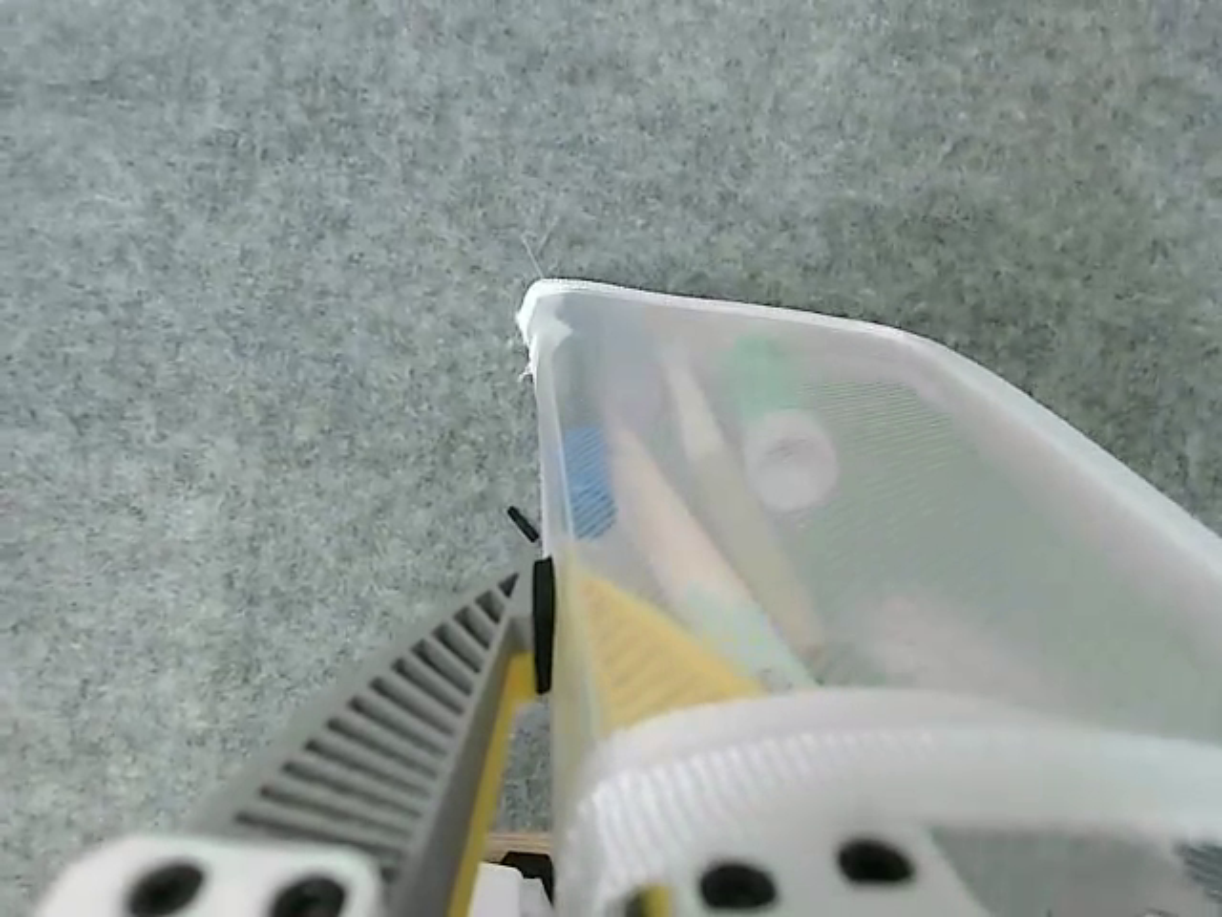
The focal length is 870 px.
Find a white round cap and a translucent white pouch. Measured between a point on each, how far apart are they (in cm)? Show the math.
White round cap: at (787, 461), depth ≈ 20.4 cm
Translucent white pouch: at (917, 554), depth ≈ 19.6 cm
Difference across the image ≈ 3.4 cm
Depth difference = 20.4 − 19.6 = 0.8 cm
Straight-line distance = √(difference across the image² + depth difference²) = √(3.4² + 0.8²) = 3.5 cm
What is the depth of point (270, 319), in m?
0.26
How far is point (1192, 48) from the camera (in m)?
0.28
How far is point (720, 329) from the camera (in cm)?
22.3
